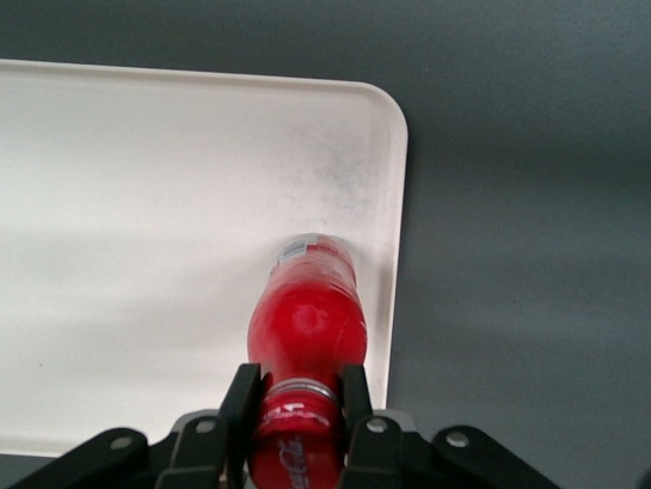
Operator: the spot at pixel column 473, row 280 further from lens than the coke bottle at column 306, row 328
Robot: yes
